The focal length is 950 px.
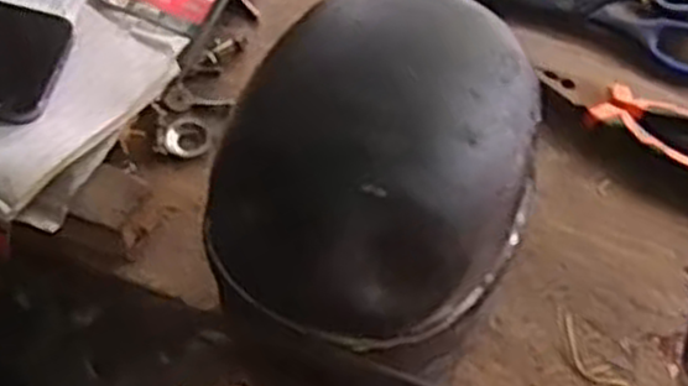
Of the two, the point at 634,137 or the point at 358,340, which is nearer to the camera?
the point at 358,340

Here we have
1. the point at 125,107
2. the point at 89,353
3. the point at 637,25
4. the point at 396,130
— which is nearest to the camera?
the point at 396,130

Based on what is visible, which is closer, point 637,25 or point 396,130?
point 396,130

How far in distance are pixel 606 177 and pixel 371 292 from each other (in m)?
0.26

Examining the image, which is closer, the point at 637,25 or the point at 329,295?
the point at 329,295

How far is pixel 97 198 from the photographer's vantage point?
21.17 inches

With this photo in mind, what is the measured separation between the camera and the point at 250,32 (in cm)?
65.9

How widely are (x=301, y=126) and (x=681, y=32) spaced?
351mm

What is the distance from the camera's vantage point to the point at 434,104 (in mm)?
412

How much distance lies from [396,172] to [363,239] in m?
0.03

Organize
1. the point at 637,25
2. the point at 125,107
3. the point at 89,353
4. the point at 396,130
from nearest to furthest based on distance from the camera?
the point at 396,130 → the point at 125,107 → the point at 637,25 → the point at 89,353

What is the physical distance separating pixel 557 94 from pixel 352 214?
0.28 m

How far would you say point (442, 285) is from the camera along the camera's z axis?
40.4 centimetres

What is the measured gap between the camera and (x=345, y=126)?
400 millimetres

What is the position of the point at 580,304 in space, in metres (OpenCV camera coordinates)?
(0.131, 0.062, 0.556)

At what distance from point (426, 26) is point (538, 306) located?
19.6 centimetres

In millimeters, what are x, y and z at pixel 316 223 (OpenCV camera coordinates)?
(-12, 13, 401)

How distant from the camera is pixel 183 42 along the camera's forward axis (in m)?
0.65

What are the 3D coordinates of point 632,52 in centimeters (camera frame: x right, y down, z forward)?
(19.0, -9.3, 64.7)

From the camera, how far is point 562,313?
1.809ft

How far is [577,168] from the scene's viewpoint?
0.61 m

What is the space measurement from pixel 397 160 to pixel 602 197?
240mm

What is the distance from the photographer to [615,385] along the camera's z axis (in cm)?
53.1
